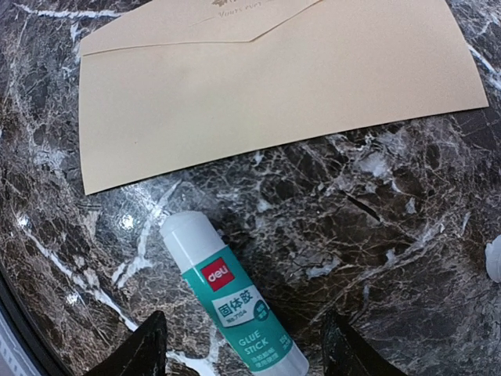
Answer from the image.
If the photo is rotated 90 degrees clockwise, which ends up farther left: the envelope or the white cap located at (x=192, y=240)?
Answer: the white cap
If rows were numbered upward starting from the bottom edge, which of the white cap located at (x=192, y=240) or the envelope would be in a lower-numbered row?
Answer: the white cap
